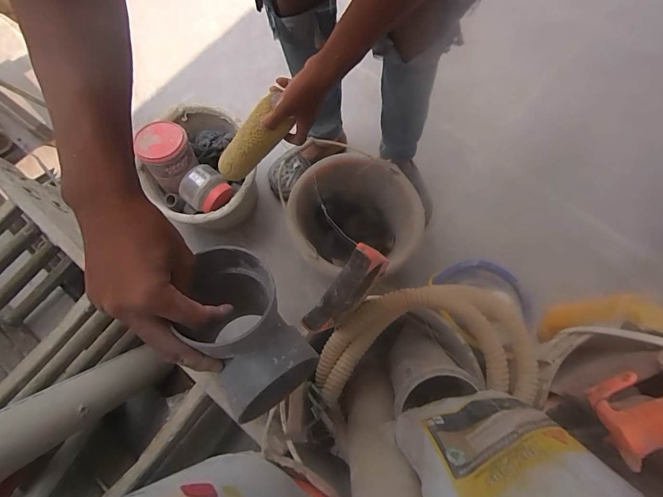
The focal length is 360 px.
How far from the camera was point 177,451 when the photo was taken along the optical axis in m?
0.65

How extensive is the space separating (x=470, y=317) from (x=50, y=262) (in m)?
0.93

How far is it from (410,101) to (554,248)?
59.5 cm

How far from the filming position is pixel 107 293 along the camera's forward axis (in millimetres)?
257

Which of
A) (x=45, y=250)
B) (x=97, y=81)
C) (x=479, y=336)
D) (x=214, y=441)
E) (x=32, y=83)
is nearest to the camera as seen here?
(x=97, y=81)

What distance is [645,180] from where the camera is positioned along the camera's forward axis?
0.99 meters

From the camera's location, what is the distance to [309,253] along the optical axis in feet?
2.35

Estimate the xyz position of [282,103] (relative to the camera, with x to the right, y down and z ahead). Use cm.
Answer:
(-6.9, -20.7, 50.6)

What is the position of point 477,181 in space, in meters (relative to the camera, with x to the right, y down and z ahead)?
(0.412, -0.189, 1.005)

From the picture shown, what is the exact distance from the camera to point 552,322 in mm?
867

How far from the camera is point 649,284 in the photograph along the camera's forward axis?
85.1 cm

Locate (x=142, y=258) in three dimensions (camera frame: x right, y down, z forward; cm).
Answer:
(-13.9, 0.8, 26.3)

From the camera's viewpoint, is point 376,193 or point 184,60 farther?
point 184,60

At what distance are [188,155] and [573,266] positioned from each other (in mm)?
988

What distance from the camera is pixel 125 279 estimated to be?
0.838 ft

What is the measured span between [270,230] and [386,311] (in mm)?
492

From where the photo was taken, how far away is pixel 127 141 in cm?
29.6

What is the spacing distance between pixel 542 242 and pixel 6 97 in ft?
5.27

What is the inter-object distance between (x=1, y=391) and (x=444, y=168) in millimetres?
1064

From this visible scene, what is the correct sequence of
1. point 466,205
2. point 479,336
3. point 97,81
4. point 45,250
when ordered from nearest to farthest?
point 97,81
point 479,336
point 45,250
point 466,205

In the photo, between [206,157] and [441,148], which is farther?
[441,148]

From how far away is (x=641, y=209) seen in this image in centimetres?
94.7

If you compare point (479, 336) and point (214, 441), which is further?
point (214, 441)
